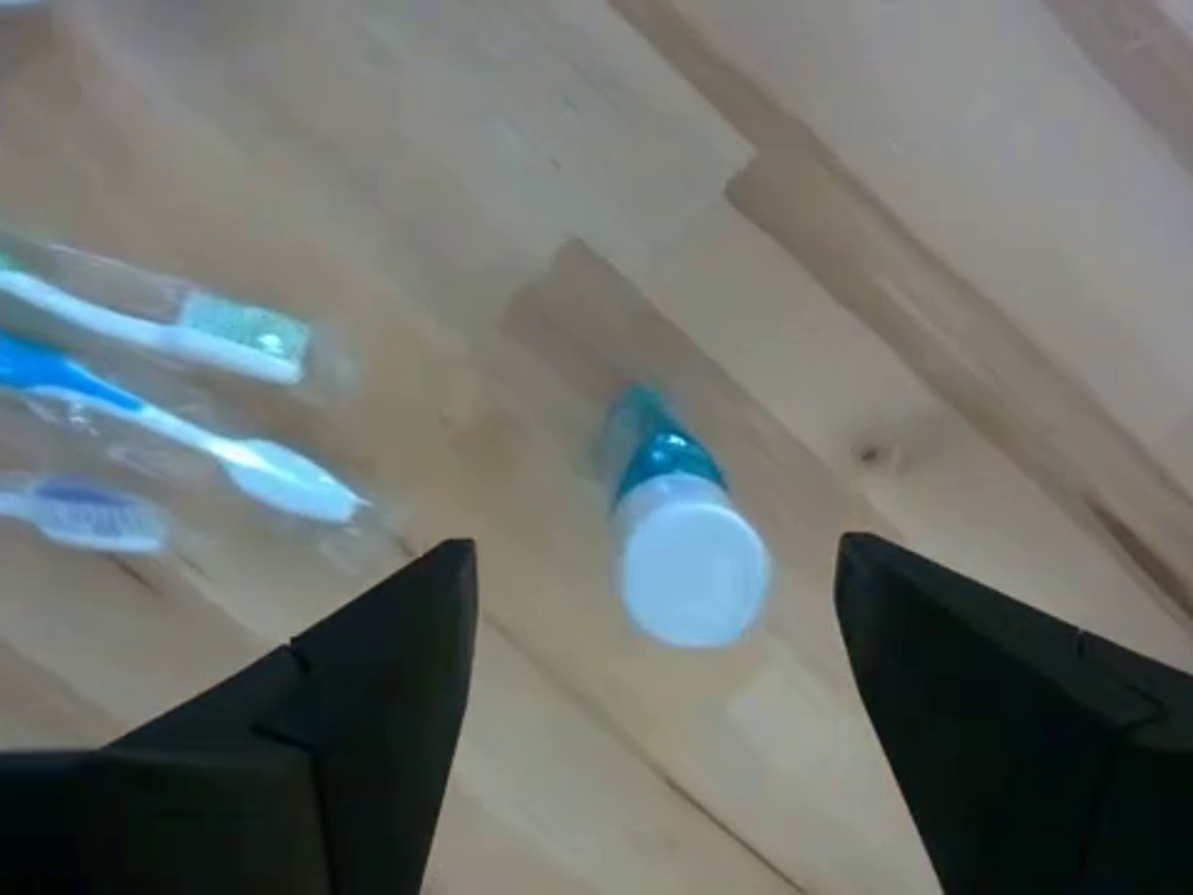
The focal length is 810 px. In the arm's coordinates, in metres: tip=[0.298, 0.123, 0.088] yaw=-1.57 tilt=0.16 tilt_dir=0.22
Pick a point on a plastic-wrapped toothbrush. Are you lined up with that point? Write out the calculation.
Plastic-wrapped toothbrush: at (90, 518)
Spot straight below the gripper: (671, 553)
Gap right in the image ≈ -0.139 m
Gap up in the image ≈ -0.020 m, after correcting for the viewing angle (in raw pixels, the point is above the landing spot)
Image right, in the arm's axes = (cos(yaw), sin(yaw)) = (cos(-1.57), sin(-1.57)) = (0.001, -1.000)
Image up, in the arm's axes = (-sin(yaw), cos(yaw)) = (1.000, 0.001)
Move = gap right * image right + gap up * image up = -0.139 * (0.001, -1.000) + (-0.020) * (1.000, 0.001) = (-0.020, 0.139) m
New position = tip + move = (0.298, 0.123) + (-0.020, 0.139) = (0.278, 0.262) m
Length of the move = sqrt((-0.020)^2 + 0.139^2) = 0.140 m
Lined up (within 0.02 m)? 0.140 >= 0.02, so no
